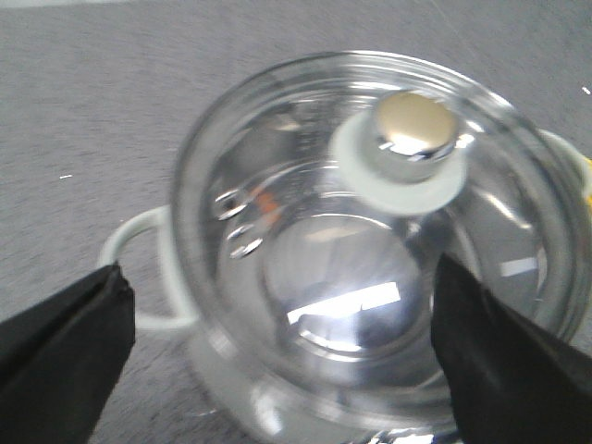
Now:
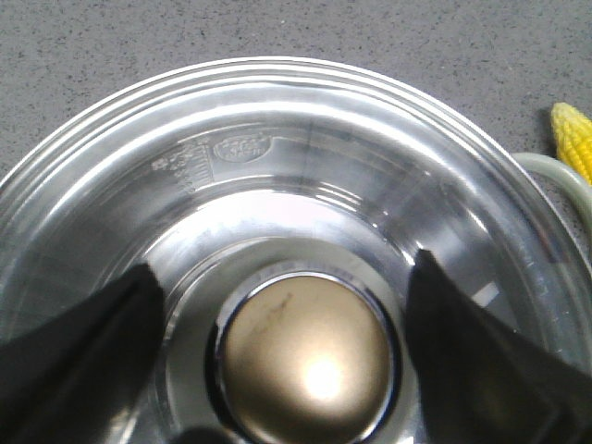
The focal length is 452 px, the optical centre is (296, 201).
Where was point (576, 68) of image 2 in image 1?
[578, 137]
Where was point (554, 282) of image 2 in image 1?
[548, 188]
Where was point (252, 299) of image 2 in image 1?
[385, 99]
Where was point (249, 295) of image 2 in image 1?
[384, 98]
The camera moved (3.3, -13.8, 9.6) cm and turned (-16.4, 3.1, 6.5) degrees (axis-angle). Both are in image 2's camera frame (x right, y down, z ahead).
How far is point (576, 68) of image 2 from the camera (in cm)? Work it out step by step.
Same point in image 1: (578, 137)
Lens distortion: small
Without the rotation = (578, 137) rotated by (16.4, -3.1, -6.5) degrees = (553, -33)
Disparity in y = -33 - 68 = -101 px
Pixels from centre = -33 - 201 = -234 px
Depth = (focal length * move down - pixels from centre * move ahead) / disparity = (452 * (-13.8) - (-234) * 9.6) / (-101) = (-6237.6 - (-2246.4)) / (-101) = -3991.2 / (-101) = 39.5 cm
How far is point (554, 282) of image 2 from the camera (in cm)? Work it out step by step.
Same point in image 1: (548, 188)
Lens distortion: small
Without the rotation = (548, 188) rotated by (16.4, -3.1, -6.5) degrees = (520, 28)
Disparity in y = 28 - 282 = -254 px
Pixels from centre = 28 - 201 = -173 px
Depth = (focal length * move down - pixels from centre * move ahead) / disparity = (452 * (-13.8) - (-173) * 9.6) / (-254) = (-6237.6 - (-1660.8)) / (-254) = -4576.8 / (-254) = 18.0 cm
